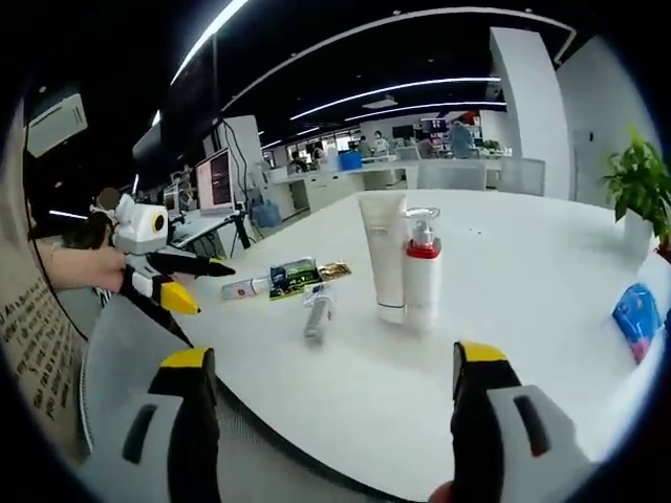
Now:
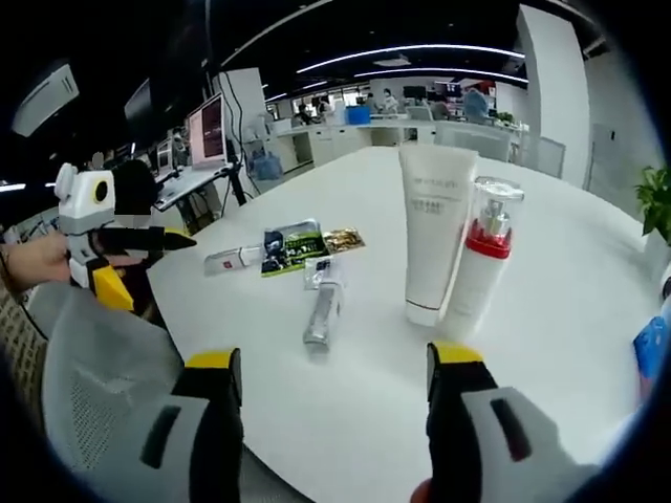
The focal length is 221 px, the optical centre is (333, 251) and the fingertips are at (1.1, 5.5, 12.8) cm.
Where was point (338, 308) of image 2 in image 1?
[329, 314]
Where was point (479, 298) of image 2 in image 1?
[425, 290]
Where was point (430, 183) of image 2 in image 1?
[379, 217]
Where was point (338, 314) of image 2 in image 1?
[329, 319]
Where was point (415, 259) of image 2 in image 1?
[378, 271]
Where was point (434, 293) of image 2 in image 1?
[397, 295]
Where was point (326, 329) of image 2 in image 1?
[319, 327]
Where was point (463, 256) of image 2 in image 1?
[407, 262]
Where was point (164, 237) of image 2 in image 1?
[208, 265]
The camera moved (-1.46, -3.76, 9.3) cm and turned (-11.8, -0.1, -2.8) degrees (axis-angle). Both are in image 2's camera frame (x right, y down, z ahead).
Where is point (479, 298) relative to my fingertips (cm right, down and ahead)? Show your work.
Same point in image 1: (425, 290)
Lens distortion: too large to triangulate
Depth by eye ≈ 15.2 cm
Right of the camera ≈ 12.2 cm
Down from the camera ≈ 3.9 cm
Offset = (right, down, depth) − fingertips = (12.2, 3.9, 15.2) − (1.1, 5.5, 12.8) = (11.1, -1.6, 2.4) cm
If I closed now, would that point be between the fingertips? no
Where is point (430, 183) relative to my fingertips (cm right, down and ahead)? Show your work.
Same point in image 1: (379, 217)
Lens distortion: too large to triangulate
Depth by eye ≈ 14.6 cm
Right of the camera ≈ 7.1 cm
Down from the camera ≈ -4.9 cm
Offset = (right, down, depth) − fingertips = (7.1, -4.9, 14.6) − (1.1, 5.5, 12.8) = (6.0, -10.4, 1.8) cm
If I closed now, would that point be between the fingertips? no
